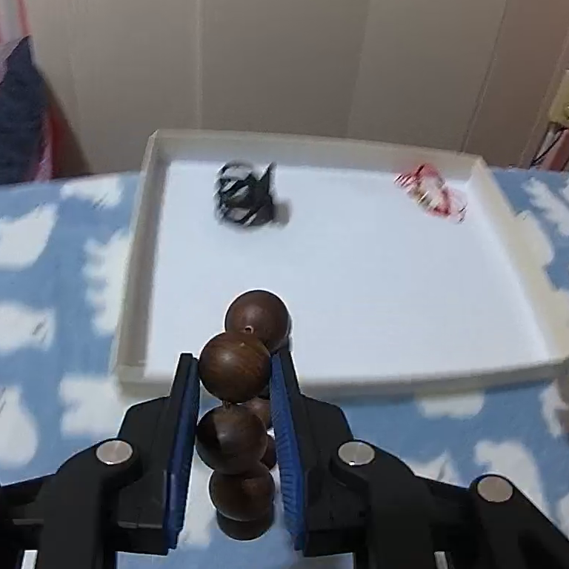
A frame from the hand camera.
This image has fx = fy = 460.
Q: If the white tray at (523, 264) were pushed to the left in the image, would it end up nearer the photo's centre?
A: yes
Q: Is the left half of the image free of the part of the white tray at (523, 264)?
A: yes
